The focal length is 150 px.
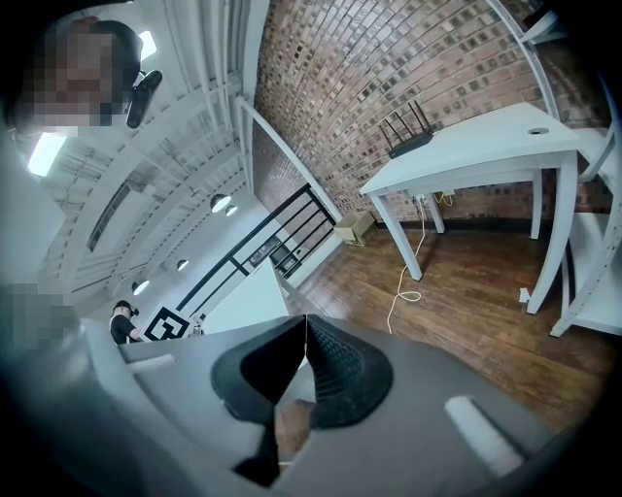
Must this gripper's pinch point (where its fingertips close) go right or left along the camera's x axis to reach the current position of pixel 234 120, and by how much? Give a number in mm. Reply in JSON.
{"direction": "left", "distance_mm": 1186}

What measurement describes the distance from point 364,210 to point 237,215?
12.119 feet

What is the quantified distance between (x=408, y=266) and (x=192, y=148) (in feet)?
11.305

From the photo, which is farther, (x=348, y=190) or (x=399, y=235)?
(x=348, y=190)

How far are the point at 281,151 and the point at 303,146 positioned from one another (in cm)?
60.8

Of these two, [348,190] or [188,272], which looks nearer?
[348,190]

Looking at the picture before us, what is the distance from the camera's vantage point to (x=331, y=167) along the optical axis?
148.9 centimetres

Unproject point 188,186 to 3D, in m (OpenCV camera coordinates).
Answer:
(-2.416, -1.170, 2.305)

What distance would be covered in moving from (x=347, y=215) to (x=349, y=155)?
0.797 m

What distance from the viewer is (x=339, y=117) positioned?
3.105 feet

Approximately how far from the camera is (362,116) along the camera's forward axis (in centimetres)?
81.3

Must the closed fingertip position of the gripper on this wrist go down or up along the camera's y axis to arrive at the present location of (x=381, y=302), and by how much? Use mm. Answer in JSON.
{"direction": "down", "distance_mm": 347}

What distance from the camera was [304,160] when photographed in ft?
5.686

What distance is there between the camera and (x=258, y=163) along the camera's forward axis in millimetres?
2969

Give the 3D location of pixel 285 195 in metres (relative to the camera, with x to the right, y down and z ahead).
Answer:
(-0.568, -1.151, 3.236)

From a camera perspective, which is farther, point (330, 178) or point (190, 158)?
point (190, 158)

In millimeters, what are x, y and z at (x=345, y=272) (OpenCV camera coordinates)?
(370, 278, 1500)

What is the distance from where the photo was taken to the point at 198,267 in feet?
12.172

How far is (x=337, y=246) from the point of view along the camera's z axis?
204.7cm

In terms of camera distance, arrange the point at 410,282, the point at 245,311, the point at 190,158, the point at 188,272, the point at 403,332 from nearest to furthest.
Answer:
the point at 245,311, the point at 403,332, the point at 410,282, the point at 190,158, the point at 188,272

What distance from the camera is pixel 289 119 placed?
4.333ft

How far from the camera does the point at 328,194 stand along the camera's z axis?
194.5 centimetres

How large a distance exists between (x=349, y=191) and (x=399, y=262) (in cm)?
94.5

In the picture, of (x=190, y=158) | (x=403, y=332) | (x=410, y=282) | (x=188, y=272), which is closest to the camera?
(x=403, y=332)

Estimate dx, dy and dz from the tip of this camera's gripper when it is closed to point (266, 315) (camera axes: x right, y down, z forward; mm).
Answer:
(-98, 117, 222)

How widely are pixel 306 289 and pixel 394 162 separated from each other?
155.7 centimetres

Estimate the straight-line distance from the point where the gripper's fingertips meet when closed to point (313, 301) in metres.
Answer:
1.497
